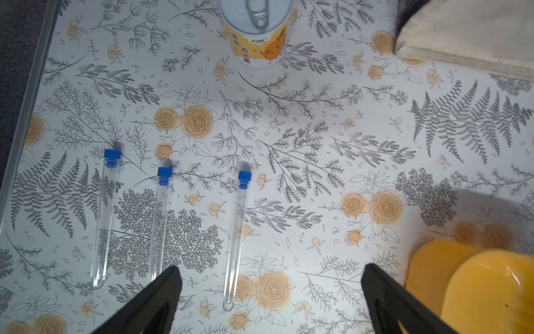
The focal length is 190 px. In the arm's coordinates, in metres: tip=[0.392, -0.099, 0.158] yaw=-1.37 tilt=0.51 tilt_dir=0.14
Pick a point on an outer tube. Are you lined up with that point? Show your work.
Outer tube: at (236, 239)
Spot straight below the gripper: (265, 213)
Error right in the picture ≈ -0.035 m
Error up in the picture ≈ -0.029 m
Picture right, in the arm's axes = (cos(yaw), sin(yaw)) = (cos(-1.37), sin(-1.37)) = (0.199, -0.980)
Picture up, in the arm's axes = (-sin(yaw), cos(yaw)) = (0.980, 0.199)
Move = error right × picture right + error up × picture up = -0.035 × (0.199, -0.980) + (-0.029) × (0.980, 0.199) = (-0.035, 0.029) m
Goal = tip + move = (0.392, -0.099) + (-0.035, 0.029) = (0.357, -0.070) m
Length of the move = √((-0.035)² + 0.029²) = 0.045 m
Lined up (within 0.02 m)? 0.045 ≥ 0.02, so no
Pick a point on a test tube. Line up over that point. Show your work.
Test tube: at (112, 154)
Spot straight below the gripper: (265, 213)
Error right in the picture ≈ -0.187 m
Error up in the picture ≈ 0.069 m
Picture right, in the arm's axes = (cos(yaw), sin(yaw)) = (cos(-1.37), sin(-1.37)) = (0.199, -0.980)
Picture up, in the arm's axes = (-sin(yaw), cos(yaw)) = (0.980, 0.199)
Move = error right × picture right + error up × picture up = -0.187 × (0.199, -0.980) + 0.069 × (0.980, 0.199) = (0.030, 0.197) m
Goal = tip + move = (0.392, -0.099) + (0.030, 0.197) = (0.422, 0.098) m
Length of the move = √(0.030² + 0.197²) = 0.199 m
Lined up before moving (within 0.02 m)? 0.199 ≥ 0.02, so no
